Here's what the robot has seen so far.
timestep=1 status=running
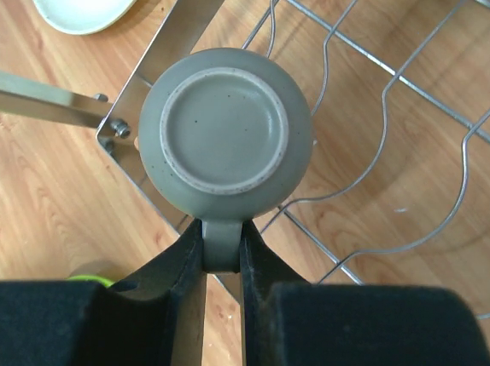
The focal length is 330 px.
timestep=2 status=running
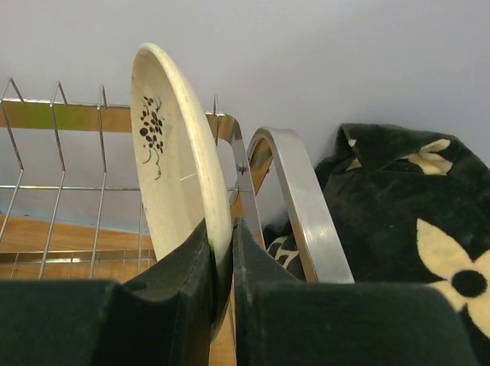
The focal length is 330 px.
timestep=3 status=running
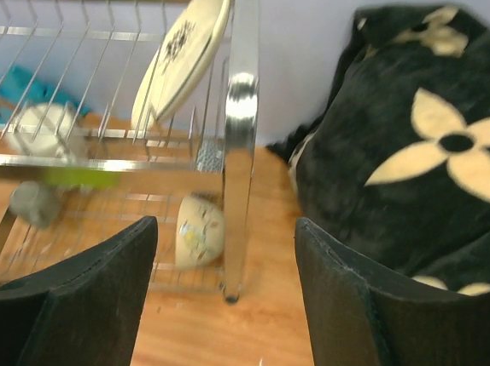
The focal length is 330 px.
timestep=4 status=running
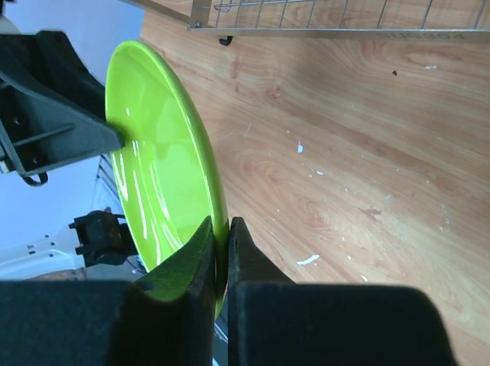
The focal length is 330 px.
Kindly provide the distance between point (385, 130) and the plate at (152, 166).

Around 24.2 cm.

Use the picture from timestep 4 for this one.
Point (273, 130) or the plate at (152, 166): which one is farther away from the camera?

Point (273, 130).

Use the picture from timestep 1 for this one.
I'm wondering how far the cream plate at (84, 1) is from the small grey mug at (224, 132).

Around 26.7 cm.

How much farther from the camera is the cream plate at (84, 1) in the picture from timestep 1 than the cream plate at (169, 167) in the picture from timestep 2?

6.5 cm.

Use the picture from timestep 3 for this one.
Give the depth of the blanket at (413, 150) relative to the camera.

Around 39.2 cm.

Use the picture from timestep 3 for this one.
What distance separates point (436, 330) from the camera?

Around 4.9 cm.

